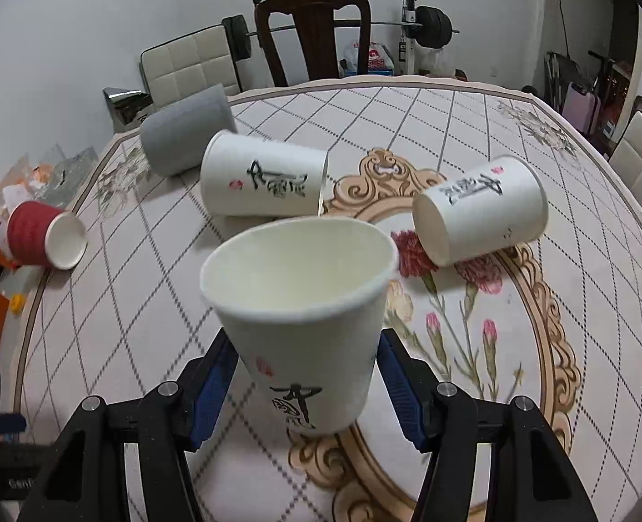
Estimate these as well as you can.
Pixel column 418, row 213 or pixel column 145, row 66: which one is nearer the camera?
pixel column 418, row 213
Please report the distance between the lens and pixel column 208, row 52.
approx. 83.8 cm
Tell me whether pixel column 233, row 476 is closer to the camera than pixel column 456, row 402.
nope
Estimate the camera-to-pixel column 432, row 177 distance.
approx. 25.3 cm
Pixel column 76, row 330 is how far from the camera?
approx. 18.2 cm
